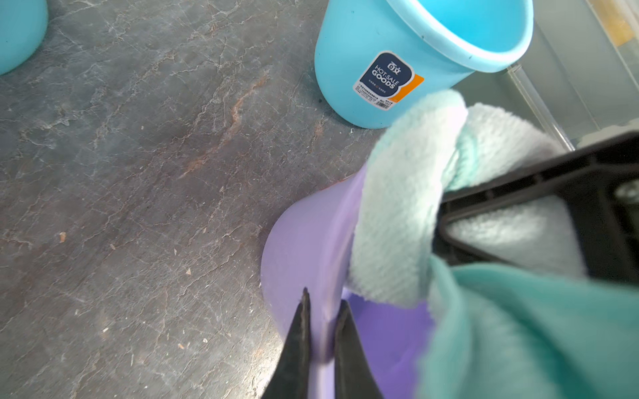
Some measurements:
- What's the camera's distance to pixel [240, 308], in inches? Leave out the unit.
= 9.7
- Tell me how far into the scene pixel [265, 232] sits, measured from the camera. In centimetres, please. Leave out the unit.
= 27.1
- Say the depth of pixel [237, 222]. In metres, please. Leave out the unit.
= 0.263
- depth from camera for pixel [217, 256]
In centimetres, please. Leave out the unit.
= 24.8
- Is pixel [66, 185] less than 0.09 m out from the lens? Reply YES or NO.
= NO
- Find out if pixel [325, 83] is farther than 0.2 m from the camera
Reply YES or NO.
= YES
